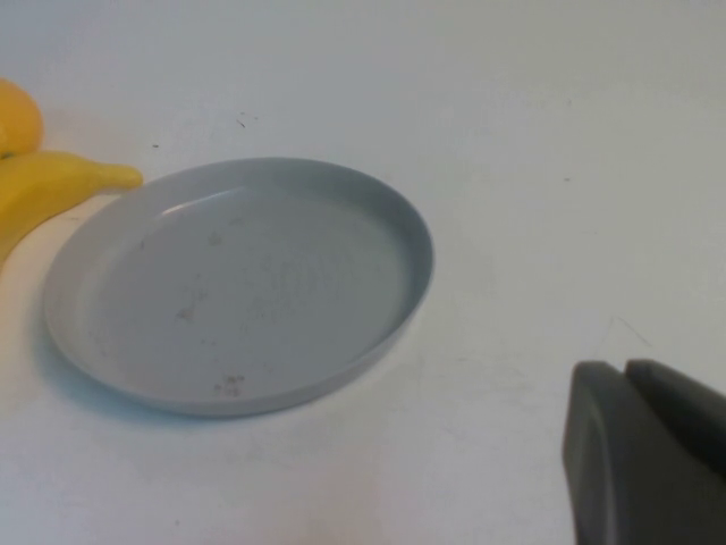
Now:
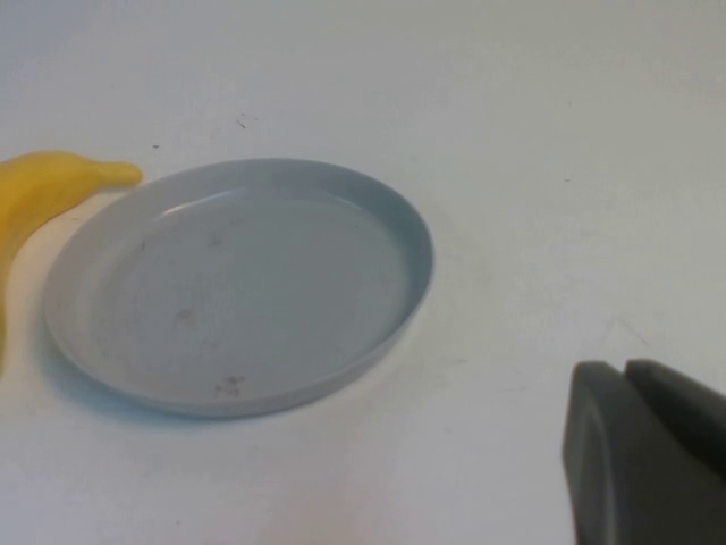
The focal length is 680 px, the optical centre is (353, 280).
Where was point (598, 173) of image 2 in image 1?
[598, 172]
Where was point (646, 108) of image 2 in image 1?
[646, 108]
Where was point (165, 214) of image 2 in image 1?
[164, 213]
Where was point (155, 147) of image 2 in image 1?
[155, 146]
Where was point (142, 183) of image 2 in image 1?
[142, 184]
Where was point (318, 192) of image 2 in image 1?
[317, 191]
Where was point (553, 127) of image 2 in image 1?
[553, 127]
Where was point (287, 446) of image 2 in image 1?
[287, 445]
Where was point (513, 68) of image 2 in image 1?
[513, 69]
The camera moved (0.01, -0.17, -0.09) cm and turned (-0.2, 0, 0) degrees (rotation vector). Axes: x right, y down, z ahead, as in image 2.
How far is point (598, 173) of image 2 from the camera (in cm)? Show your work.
Same point in image 1: (598, 172)
Lens distortion: small
Corrected for the turn = (598, 172) rotated by (0.2, 0, 0) degrees = (598, 170)
Shift in y = 170 - 173 = -3 px, too small to triangulate
Estimated depth ~ 41.3 cm
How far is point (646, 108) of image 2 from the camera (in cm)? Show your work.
Same point in image 1: (646, 108)
Lens distortion: small
Corrected for the turn = (646, 108) rotated by (0.2, 0, 0) degrees = (646, 105)
Shift in y = 105 - 108 = -3 px, too small to triangulate
Estimated depth ~ 47.5 cm
